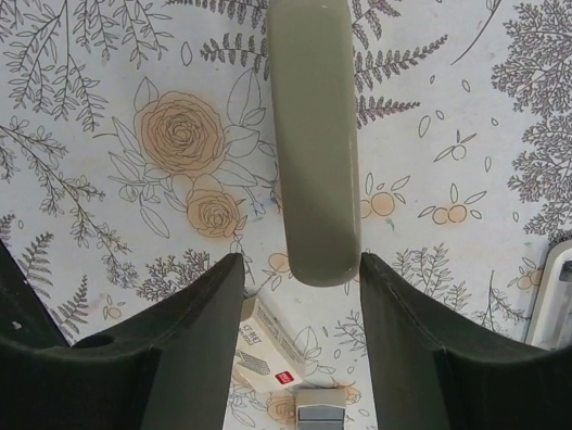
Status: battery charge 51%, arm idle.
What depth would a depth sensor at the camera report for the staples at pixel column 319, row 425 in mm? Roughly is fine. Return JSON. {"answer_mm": 264}
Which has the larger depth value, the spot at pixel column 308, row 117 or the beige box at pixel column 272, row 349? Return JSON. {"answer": "beige box at pixel column 272, row 349"}
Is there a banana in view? No, there is no banana in view.
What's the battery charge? 51%
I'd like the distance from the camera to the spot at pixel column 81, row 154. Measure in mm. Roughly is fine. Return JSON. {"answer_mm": 202}
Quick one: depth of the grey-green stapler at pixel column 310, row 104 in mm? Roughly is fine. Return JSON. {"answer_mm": 140}
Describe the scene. A long grey-green object with rounded ends, which looks like a stapler, lies on a pale surface printed with ferns, flowers and leaves. Below it are a small box with a red label and a grey metallic block, and the edge of a whitish object shows at the right. Two dark gripper fingers reach in from the bottom corners.
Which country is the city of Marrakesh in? Morocco
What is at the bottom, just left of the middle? It is a small, pale box with printing and a red label.
